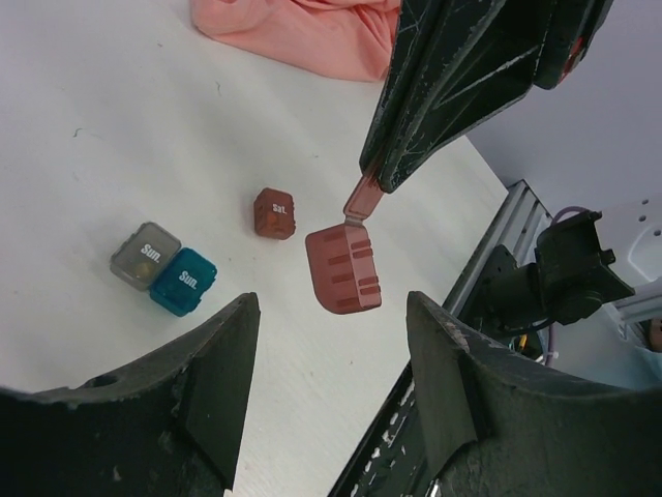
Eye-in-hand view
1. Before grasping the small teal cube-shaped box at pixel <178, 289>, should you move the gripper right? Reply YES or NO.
NO
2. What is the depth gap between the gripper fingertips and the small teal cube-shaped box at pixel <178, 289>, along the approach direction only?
~6.1 cm
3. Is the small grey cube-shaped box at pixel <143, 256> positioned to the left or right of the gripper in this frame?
Left
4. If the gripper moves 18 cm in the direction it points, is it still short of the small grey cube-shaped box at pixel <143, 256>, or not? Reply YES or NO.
NO
